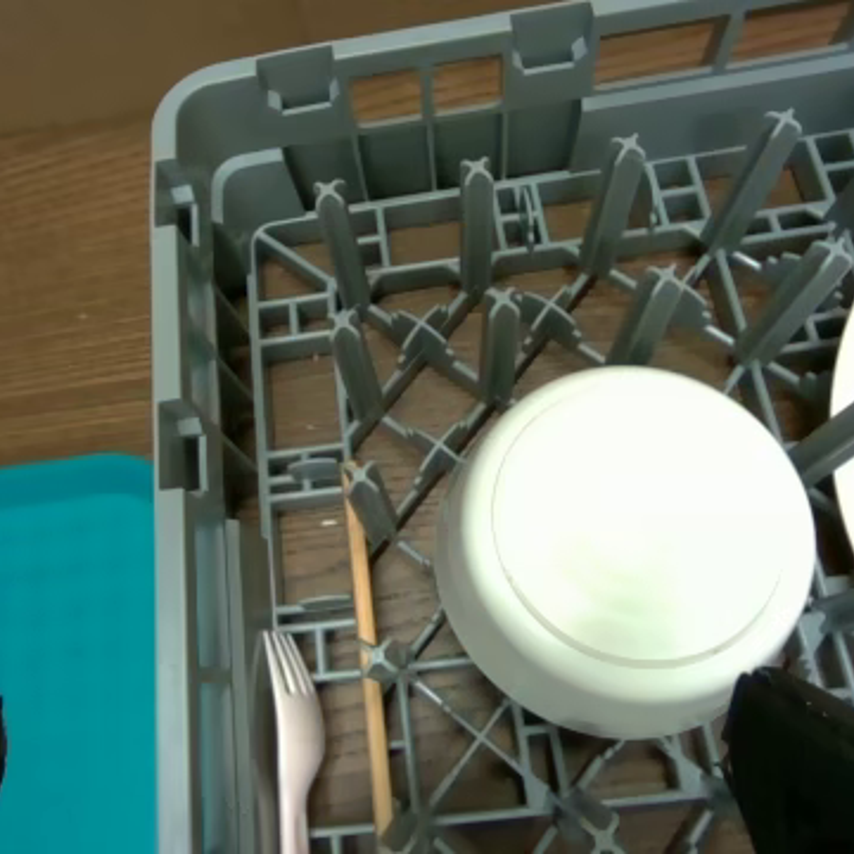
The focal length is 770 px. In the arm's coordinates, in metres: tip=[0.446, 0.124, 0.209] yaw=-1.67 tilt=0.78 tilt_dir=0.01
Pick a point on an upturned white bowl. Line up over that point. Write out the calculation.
Upturned white bowl: pixel (639, 551)
Spot straight below the gripper: (428, 704)
Error right in the image ≈ 0.062 m
Error up in the image ≈ 0.040 m
Image right, in the arm's axes = (cos(yaw), sin(yaw)) = (cos(-1.67), sin(-1.67)) = (-0.099, -0.995)
Image up, in the arm's axes = (-sin(yaw), cos(yaw)) = (0.995, -0.099)
Move = error right × image right + error up × image up = 0.062 × (-0.099, -0.995) + 0.040 × (0.995, -0.099) = (0.034, -0.066) m
New position = tip + move = (0.446, 0.124) + (0.034, -0.066) = (0.480, 0.058) m
Distance to move = √(0.034² + (-0.066)²) = 0.074 m
Already lined up (within 0.02 m)? 0.074 ≥ 0.02, so no
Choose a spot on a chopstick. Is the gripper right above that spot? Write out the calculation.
Chopstick: pixel (368, 629)
Spot straight below the gripper: (428, 704)
Error right in the image ≈ -0.022 m
Error up in the image ≈ 0.027 m
Image right, in the arm's axes = (cos(yaw), sin(yaw)) = (cos(-1.67), sin(-1.67)) = (-0.099, -0.995)
Image up, in the arm's axes = (-sin(yaw), cos(yaw)) = (0.995, -0.099)
Move = error right × image right + error up × image up = -0.022 × (-0.099, -0.995) + 0.027 × (0.995, -0.099) = (0.029, 0.019) m
New position = tip + move = (0.446, 0.124) + (0.029, 0.019) = (0.475, 0.143) m
Distance to move = √(0.029² + 0.019²) = 0.035 m
Lined up (within 0.02 m)? 0.035 ≥ 0.02, so no
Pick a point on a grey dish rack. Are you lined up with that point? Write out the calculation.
Grey dish rack: pixel (195, 357)
Spot straight below the gripper: (428, 704)
Error right in the image ≈ -0.076 m
Error up in the image ≈ 0.113 m
Image right, in the arm's axes = (cos(yaw), sin(yaw)) = (cos(-1.67), sin(-1.67)) = (-0.099, -0.995)
Image up, in the arm's axes = (-sin(yaw), cos(yaw)) = (0.995, -0.099)
Move = error right × image right + error up × image up = -0.076 × (-0.099, -0.995) + 0.113 × (0.995, -0.099) = (0.120, 0.064) m
New position = tip + move = (0.446, 0.124) + (0.120, 0.064) = (0.566, 0.188) m
Distance to move = √(0.120² + 0.064²) = 0.136 m
Lined up (within 0.02 m)? 0.136 ≥ 0.02, so no
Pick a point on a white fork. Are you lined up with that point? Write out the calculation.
White fork: pixel (295, 736)
Spot straight below the gripper: (428, 704)
Error right in the image ≈ -0.044 m
Error up in the image ≈ -0.010 m
Image right, in the arm's axes = (cos(yaw), sin(yaw)) = (cos(-1.67), sin(-1.67)) = (-0.099, -0.995)
Image up, in the arm's axes = (-sin(yaw), cos(yaw)) = (0.995, -0.099)
Move = error right × image right + error up × image up = -0.044 × (-0.099, -0.995) + (-0.010) × (0.995, -0.099) = (-0.006, 0.045) m
New position = tip + move = (0.446, 0.124) + (-0.006, 0.045) = (0.440, 0.169) m
Distance to move = √((-0.006)² + 0.045²) = 0.045 m
Lined up (within 0.02 m)? 0.045 ≥ 0.02, so no
